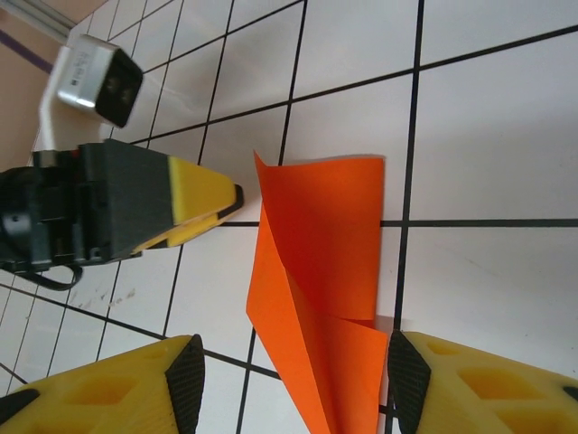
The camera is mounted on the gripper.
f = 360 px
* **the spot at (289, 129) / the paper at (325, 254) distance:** 0.11 m.
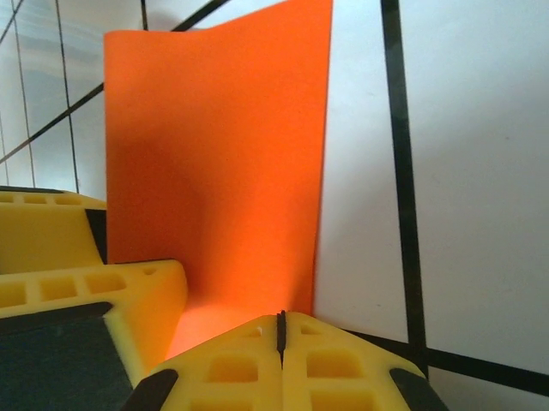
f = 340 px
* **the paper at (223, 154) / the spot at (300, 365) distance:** 0.07 m.
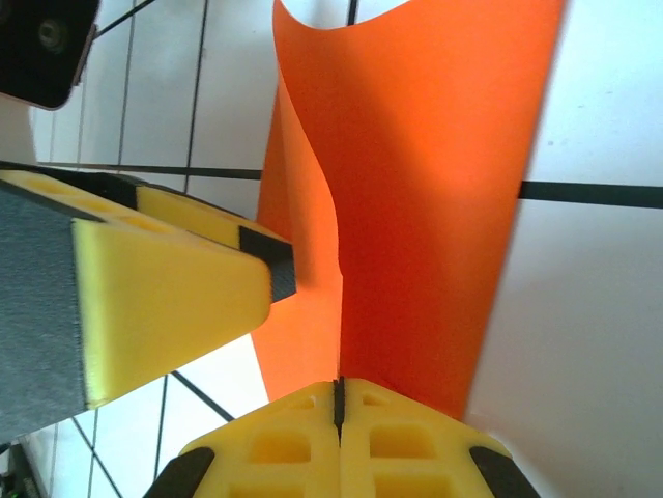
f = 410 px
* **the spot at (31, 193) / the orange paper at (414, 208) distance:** 0.09 m.
